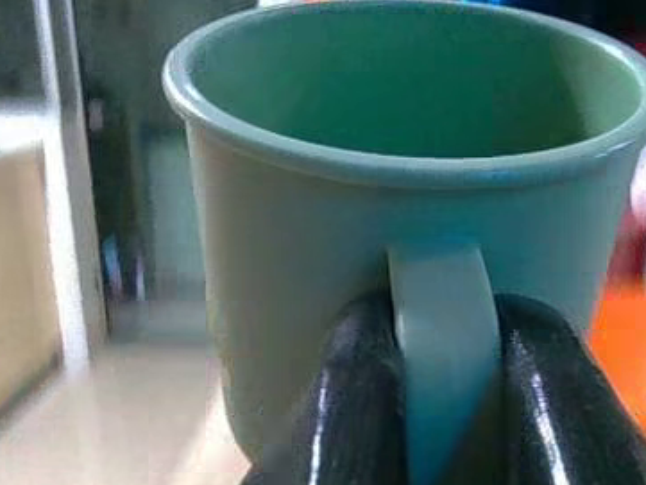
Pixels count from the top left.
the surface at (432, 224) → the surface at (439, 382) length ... 2cm
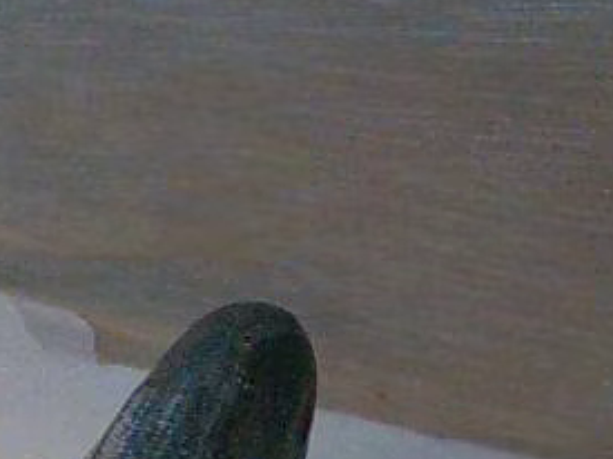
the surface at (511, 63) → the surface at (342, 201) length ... 7cm
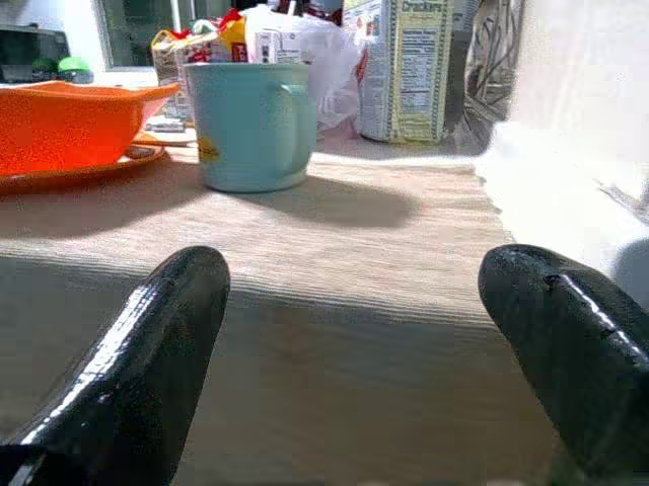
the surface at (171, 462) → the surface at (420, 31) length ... 43cm
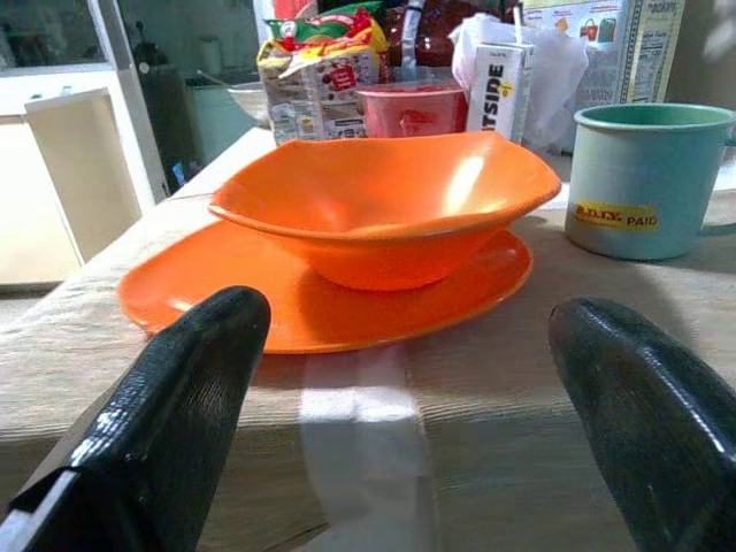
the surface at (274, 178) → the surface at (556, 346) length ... 25cm
